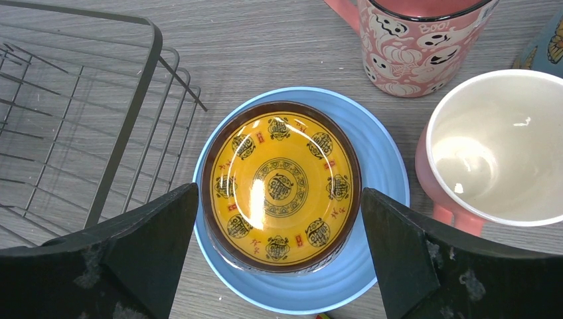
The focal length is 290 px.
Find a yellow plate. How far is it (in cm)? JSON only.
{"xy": [282, 186], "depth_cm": 26.5}
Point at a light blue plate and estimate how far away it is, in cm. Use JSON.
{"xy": [315, 292], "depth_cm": 23.7}
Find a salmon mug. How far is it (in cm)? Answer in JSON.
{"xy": [419, 33], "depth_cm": 16.7}
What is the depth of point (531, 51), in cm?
20.8
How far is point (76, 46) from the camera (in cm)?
41.4
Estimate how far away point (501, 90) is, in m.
0.163
